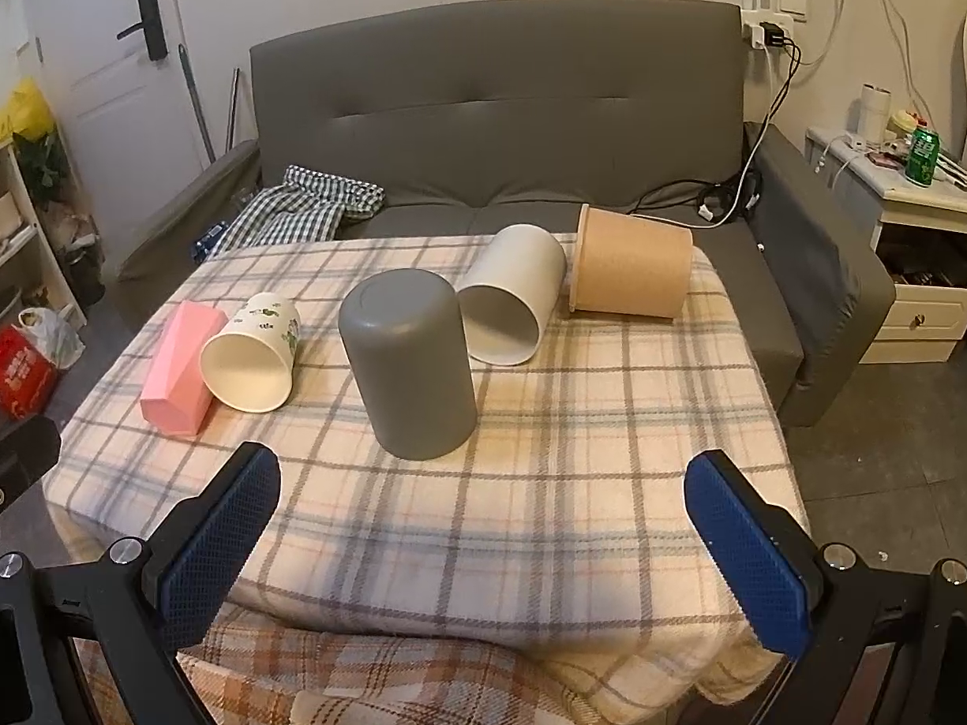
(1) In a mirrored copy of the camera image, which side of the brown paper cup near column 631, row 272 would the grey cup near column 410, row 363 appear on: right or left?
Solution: right
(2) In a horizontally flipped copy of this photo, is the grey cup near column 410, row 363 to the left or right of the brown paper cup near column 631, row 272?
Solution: right
